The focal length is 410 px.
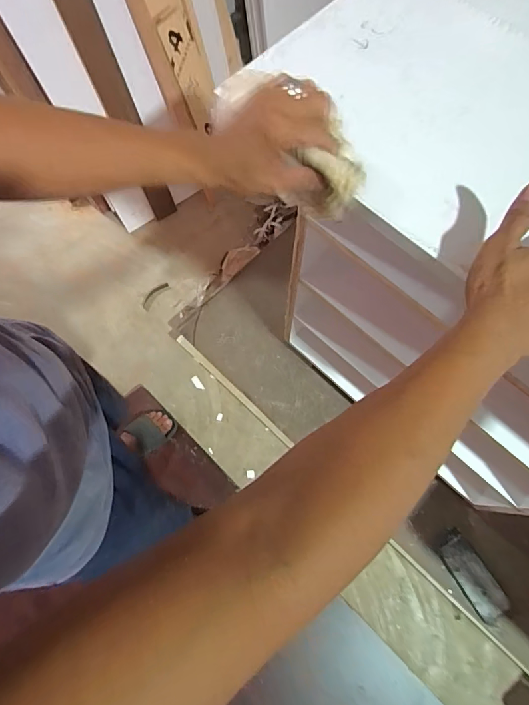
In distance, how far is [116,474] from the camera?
62.0 cm

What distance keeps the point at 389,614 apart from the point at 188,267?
1337 millimetres

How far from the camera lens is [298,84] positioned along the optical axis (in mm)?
364

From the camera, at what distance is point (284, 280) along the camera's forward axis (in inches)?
53.97

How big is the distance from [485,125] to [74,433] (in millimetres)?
523

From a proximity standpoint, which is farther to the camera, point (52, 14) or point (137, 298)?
point (137, 298)

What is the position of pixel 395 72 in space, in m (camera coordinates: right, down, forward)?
(0.140, -0.300, 0.440)

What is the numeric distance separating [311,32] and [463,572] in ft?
4.291

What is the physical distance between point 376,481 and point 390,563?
1.249m

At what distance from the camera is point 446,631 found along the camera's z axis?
1.235 meters

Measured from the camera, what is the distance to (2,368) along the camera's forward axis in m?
0.288

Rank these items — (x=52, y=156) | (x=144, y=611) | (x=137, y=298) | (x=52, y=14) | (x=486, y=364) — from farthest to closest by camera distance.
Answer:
1. (x=137, y=298)
2. (x=52, y=14)
3. (x=52, y=156)
4. (x=486, y=364)
5. (x=144, y=611)

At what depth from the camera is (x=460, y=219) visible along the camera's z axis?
38.3 cm

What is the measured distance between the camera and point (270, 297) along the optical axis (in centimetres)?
136.6

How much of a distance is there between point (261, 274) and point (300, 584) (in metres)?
1.265

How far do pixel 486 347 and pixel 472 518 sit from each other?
1.091m

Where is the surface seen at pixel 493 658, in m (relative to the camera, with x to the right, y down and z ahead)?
(0.653, 0.872, 1.200)

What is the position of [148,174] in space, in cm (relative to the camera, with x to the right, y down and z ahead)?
(-10.6, -16.3, 37.5)

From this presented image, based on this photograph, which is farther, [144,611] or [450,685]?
[450,685]

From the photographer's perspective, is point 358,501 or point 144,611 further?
point 358,501

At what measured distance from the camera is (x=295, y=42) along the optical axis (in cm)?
46.0

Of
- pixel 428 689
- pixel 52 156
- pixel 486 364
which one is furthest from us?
pixel 428 689

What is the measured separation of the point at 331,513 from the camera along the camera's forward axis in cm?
22.3
